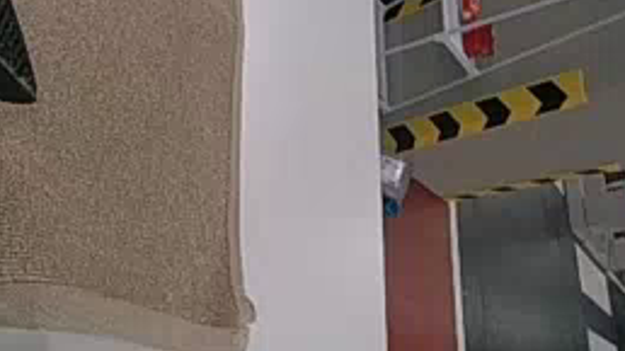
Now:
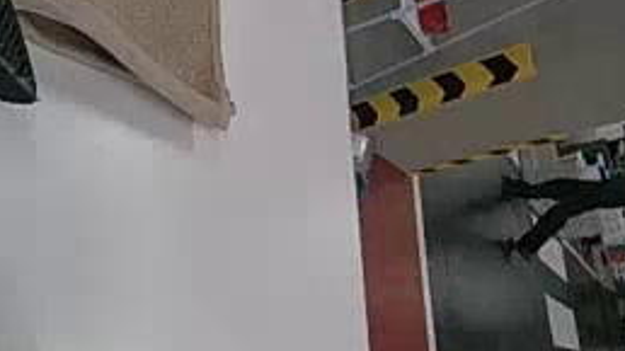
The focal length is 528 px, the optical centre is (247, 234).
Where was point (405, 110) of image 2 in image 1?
[445, 135]
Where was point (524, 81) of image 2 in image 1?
[574, 109]
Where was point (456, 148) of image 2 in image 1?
[498, 176]
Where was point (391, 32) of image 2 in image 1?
[433, 55]
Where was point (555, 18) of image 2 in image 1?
[611, 45]
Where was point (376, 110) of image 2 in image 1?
[414, 133]
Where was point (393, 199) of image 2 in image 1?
[429, 225]
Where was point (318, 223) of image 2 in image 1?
[336, 295]
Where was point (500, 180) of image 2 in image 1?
[542, 208]
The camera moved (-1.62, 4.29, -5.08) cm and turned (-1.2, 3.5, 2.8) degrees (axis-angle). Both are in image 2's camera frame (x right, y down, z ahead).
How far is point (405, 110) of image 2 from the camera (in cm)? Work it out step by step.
In image 1: (445, 135)
Lens distortion: small
With the camera's turn undone = (445, 135) rotated by (1.2, -3.5, -2.8) degrees = (405, 117)
Disparity in y = 117 - 110 = 7 px, too small to triangulate
Estimated depth ~ 225.2 cm
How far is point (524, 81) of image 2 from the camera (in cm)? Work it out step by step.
In image 1: (574, 109)
Lens distortion: small
With the camera's turn undone = (574, 109) rotated by (1.2, -3.5, -2.8) degrees = (526, 87)
Disparity in y = 87 - 81 = 6 px, too small to triangulate
Estimated depth ~ 204.1 cm
